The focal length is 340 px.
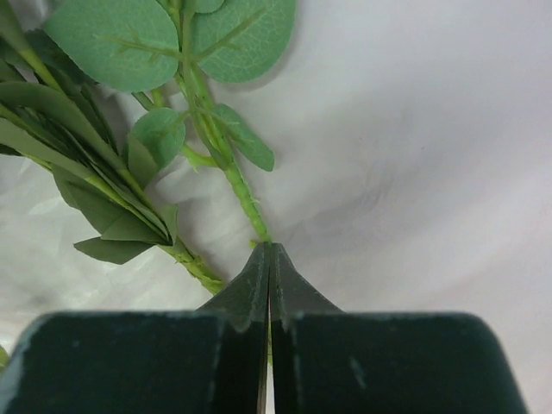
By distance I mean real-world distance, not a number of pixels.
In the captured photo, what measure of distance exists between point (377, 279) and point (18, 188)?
0.161m

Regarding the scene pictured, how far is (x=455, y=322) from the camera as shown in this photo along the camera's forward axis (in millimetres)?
34

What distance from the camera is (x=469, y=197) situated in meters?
0.163

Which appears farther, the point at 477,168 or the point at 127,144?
the point at 477,168

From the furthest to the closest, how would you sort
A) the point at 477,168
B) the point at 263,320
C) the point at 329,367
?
the point at 477,168, the point at 263,320, the point at 329,367

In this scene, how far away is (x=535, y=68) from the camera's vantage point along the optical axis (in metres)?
0.149

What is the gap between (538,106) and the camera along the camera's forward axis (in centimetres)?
15.5

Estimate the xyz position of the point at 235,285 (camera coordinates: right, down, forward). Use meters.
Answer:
(-0.011, 0.023, 0.098)

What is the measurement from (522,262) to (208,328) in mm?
203

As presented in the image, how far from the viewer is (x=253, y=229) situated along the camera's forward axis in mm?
150

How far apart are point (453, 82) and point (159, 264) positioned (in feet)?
0.495

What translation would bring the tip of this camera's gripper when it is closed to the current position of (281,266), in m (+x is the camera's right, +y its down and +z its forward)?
(0.004, -0.001, -0.033)

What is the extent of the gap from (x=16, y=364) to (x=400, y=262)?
0.531 feet

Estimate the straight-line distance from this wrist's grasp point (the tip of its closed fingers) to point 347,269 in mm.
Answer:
41

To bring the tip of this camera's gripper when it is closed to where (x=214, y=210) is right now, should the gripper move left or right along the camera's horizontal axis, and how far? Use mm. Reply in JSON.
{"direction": "left", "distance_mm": 24}

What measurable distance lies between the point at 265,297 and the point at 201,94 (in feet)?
0.245

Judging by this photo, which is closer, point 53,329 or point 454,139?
point 53,329

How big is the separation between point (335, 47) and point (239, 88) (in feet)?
0.137

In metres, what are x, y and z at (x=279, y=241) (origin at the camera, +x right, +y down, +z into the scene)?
(0.002, 0.015, 0.154)

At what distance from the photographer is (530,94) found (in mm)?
152

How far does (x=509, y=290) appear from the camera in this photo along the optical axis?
18.4cm

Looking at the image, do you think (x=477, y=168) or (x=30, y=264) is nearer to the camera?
(x=30, y=264)

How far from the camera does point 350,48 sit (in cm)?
13.4

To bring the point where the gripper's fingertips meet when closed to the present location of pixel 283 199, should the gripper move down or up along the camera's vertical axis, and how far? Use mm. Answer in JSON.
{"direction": "up", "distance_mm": 24}

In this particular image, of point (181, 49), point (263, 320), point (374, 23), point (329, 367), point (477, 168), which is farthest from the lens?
point (477, 168)

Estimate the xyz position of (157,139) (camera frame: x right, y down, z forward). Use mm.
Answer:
(-42, -25, 121)

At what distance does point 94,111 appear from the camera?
114mm
